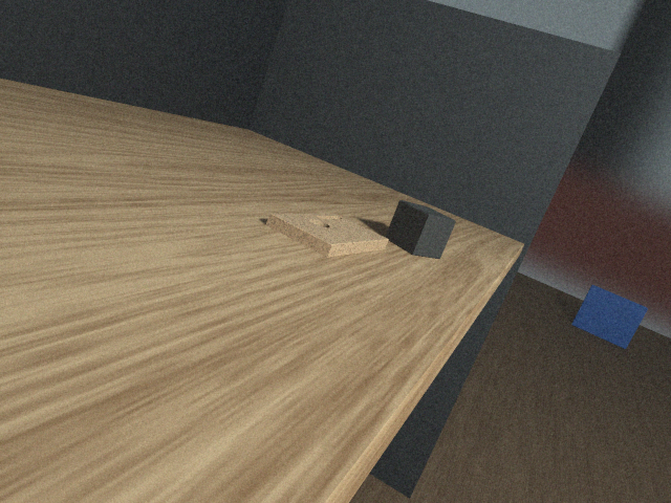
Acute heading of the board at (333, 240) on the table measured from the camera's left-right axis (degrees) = 59
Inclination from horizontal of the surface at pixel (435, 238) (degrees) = 90
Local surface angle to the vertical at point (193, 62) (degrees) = 0
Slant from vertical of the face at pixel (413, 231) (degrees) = 0
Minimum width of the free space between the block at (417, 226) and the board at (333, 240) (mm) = 38
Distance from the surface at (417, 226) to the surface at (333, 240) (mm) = 149
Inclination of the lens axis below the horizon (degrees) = 14
